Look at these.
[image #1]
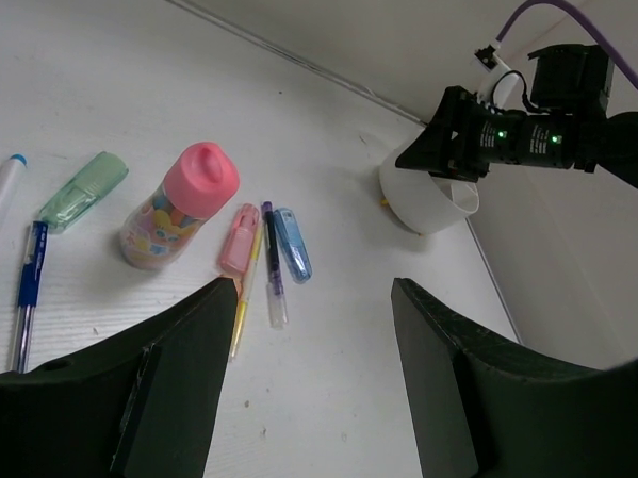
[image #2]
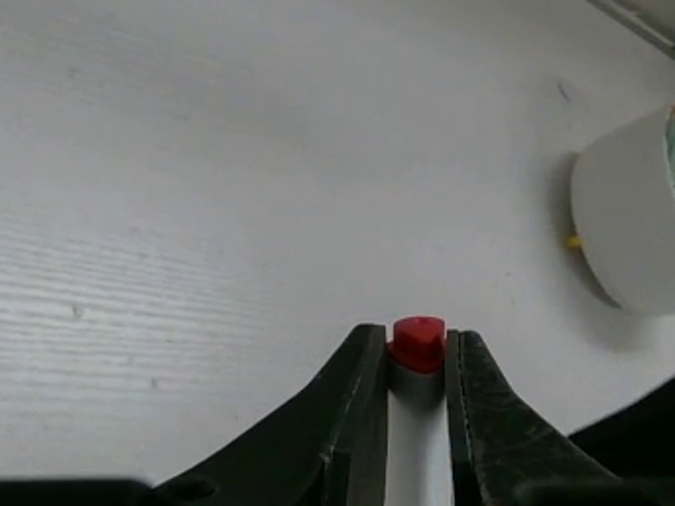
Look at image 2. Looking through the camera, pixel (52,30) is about 335 millimeters away.
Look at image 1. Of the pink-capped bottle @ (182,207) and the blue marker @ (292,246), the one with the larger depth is the blue marker.
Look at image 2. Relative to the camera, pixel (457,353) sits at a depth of 124 millimeters.
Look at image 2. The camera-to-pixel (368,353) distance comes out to 127 millimeters.
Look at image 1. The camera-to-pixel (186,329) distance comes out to 100 millimeters.
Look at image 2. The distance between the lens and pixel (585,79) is 636 millimeters.
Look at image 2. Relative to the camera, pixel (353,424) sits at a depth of 96 millimeters.
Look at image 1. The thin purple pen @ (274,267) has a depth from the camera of 426 millimeters.
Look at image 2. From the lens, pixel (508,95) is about 549 millimeters away.
